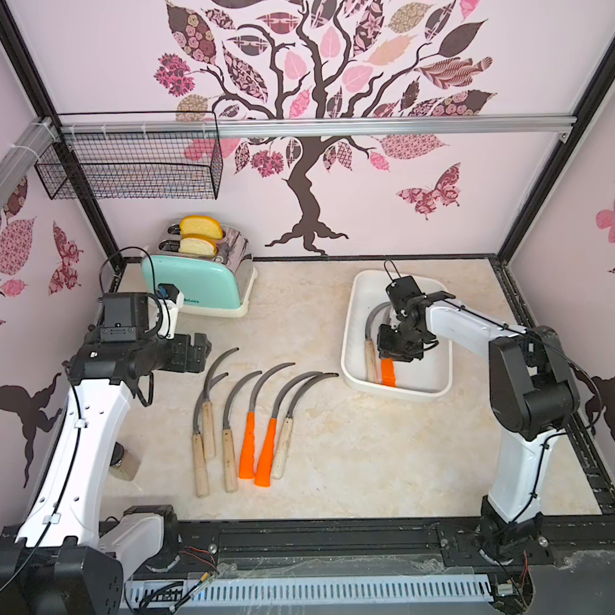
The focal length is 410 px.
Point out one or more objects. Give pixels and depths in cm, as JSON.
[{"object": "wooden handle sickle", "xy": [201, 473], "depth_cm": 83.1}, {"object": "pale bread slice", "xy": [196, 245], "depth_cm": 99.7}, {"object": "yellow bread slice", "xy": [216, 231], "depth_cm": 103.4}]
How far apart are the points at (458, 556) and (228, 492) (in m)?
0.444
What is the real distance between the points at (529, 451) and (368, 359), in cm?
45.0
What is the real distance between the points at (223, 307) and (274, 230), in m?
0.299
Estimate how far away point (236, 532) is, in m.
0.787
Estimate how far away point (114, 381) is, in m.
0.497
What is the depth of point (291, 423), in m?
0.901
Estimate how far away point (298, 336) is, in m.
1.070
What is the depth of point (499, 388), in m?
0.555
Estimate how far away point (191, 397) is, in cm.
95.2
